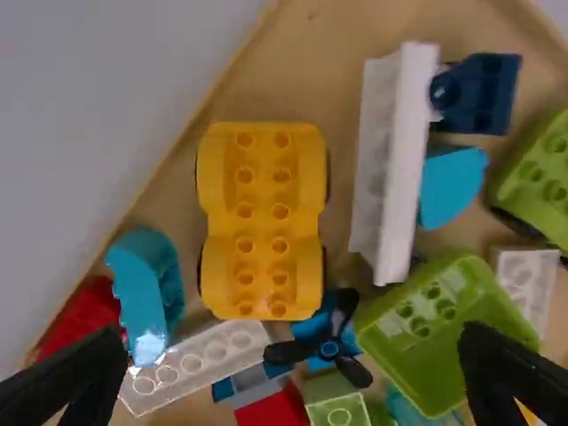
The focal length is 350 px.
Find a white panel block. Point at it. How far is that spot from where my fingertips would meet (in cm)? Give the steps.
Where the fingertips would meet: pixel (293, 342), depth ≈ 9.5 cm
White panel block: pixel (390, 160), depth ≈ 14.1 cm
Ahead = object depth - fingertip depth = 14.1 - 9.5 = 4.6 cm
Right of the fingertips ≈ 4.0 cm
Down from the fingertips ≈ -5.7 cm
Total distance = sqrt(ahead^2 + right^2 + down^2) = sqrt(4.6^2 + 4.0^2 + (-5.7)^2) = 8.3 cm
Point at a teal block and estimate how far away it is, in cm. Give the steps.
Location: (146, 293)
Edges: (134, 230), (164, 350)
Size in pixels = sqrt((164 - 134)^2 + (350 - 230)^2) = 124 px
Physical size ≈ 6.3 cm
Depth = focal length * physical size / size in pixels = 350 * 6.3 / 124 = 17.8 cm
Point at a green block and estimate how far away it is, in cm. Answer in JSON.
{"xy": [435, 324], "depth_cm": 18.1}
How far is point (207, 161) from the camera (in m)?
0.154
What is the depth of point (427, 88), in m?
0.134
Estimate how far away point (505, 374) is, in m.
0.075
